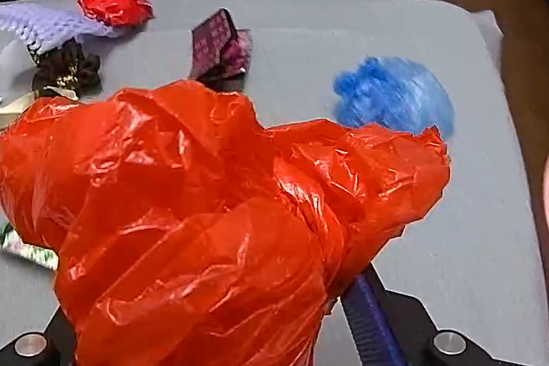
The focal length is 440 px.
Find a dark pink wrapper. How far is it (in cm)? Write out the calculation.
Location: (218, 42)
Endpoints: (191, 46), (251, 49)
Size in the image = √((251 − 191)² + (49 − 46)²) = 60 px
Physical size ≈ 5.6 cm
Distance = focal length × physical size / size in the image = 440 × 5.6 / 60 = 41.1 cm
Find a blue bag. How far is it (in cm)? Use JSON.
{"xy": [394, 99], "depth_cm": 31.0}
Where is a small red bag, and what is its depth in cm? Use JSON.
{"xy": [114, 6], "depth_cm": 41.5}
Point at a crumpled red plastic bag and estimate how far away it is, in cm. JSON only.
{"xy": [211, 250], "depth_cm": 7.0}
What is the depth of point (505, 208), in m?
0.275
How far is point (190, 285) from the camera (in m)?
0.066
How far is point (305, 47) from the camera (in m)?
0.400
